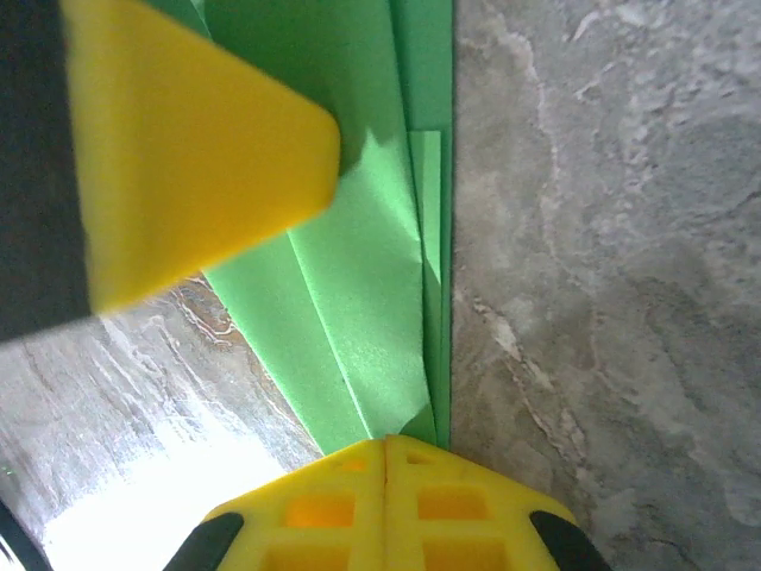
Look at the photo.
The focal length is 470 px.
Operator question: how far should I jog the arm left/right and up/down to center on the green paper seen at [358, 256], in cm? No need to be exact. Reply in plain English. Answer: 1 cm left and 4 cm up in the gripper's own frame.
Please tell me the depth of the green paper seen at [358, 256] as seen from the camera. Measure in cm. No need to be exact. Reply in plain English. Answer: Approximately 8 cm.
